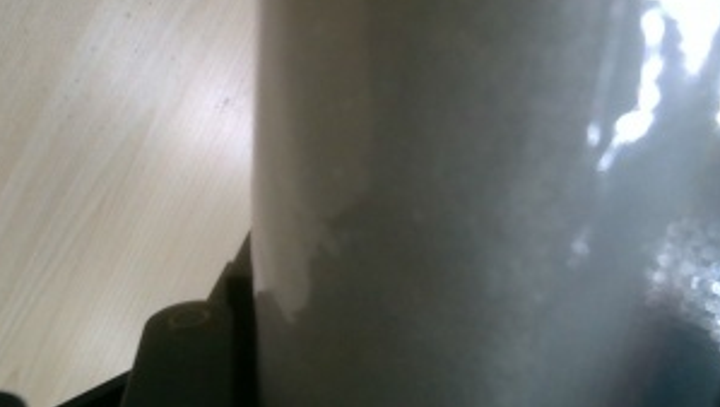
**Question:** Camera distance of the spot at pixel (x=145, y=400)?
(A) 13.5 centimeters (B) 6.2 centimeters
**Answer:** B

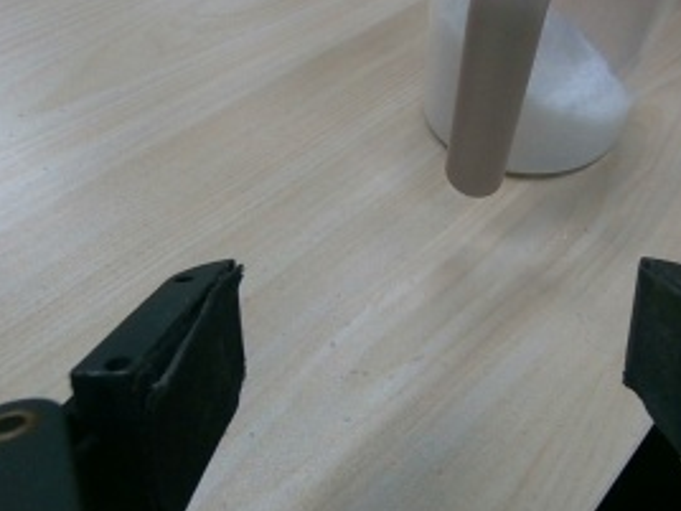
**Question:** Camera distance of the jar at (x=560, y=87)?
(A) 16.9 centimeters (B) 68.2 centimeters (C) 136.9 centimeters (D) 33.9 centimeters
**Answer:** A

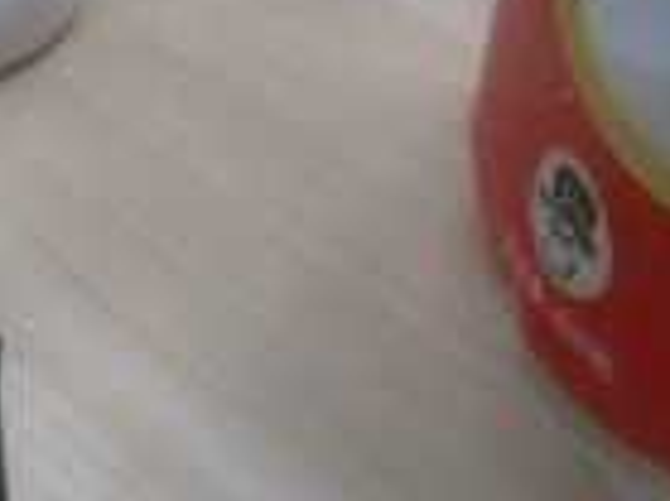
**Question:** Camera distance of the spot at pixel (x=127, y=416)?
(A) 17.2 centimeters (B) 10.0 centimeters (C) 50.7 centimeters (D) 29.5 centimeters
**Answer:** A

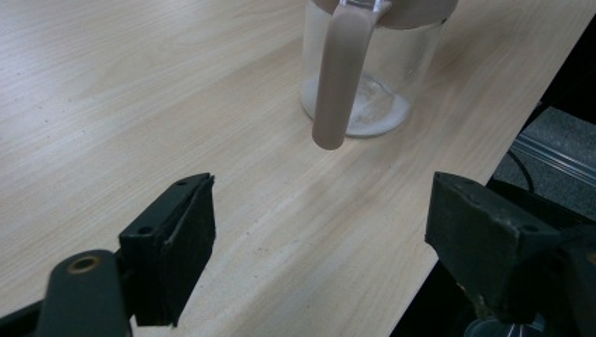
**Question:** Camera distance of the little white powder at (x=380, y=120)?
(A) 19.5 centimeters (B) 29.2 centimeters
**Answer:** A

